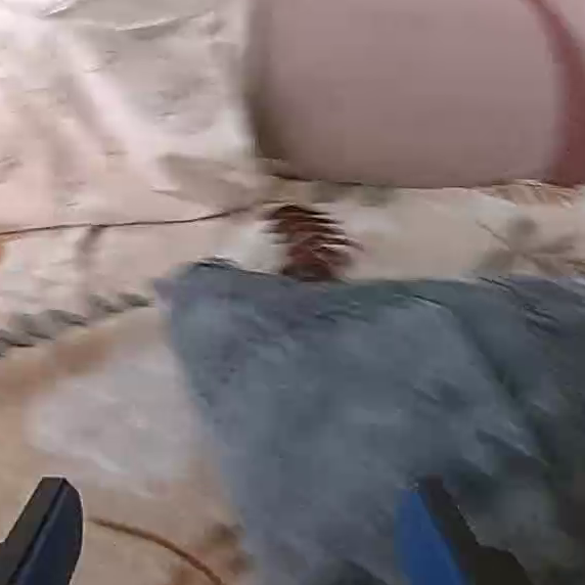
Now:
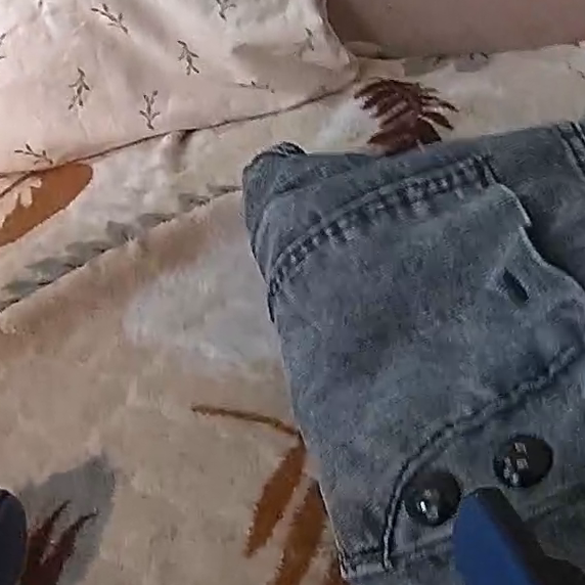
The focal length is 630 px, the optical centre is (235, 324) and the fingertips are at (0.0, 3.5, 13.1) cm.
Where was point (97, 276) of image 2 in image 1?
[8, 372]
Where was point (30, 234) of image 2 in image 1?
out of view
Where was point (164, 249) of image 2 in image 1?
[74, 354]
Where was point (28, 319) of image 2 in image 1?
out of view
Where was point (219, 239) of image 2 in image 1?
[126, 354]
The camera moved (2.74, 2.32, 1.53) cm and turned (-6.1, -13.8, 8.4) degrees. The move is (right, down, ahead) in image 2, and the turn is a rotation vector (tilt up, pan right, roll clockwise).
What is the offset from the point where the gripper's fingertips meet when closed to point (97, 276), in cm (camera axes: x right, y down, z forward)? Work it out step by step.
In image 1: (8, 372)
Lens distortion: too large to triangulate
Depth ≈ 27.4 cm
Right of the camera = (x - centre x) × depth / focal length = (97 - 235) × 27.4 / 630 = -6.0 cm
Down from the camera = (y - centre y) × depth / focal length = (276 - 324) × 27.4 / 630 = -2.1 cm
From the fingertips = (right, down, depth) - fingertips = (-6.0, -2.1, 27.4) - (0.0, 3.5, 13.1) = (-6.0, -5.6, 14.3) cm
Is that point where the fingertips would close? no
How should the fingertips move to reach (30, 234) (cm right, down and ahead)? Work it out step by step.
In image 1: out of view, so can't triangulate
Depth ≈ 33.1 cm
Right of the camera ≈ -11.3 cm
Down from the camera ≈ -4.9 cm
From the fingertips = (right, down, depth) - fingertips = (-11.3, -4.9, 33.1) - (0.0, 3.5, 13.1) = (-11.3, -8.4, 20.0) cm
Is that point where the fingertips would close? no
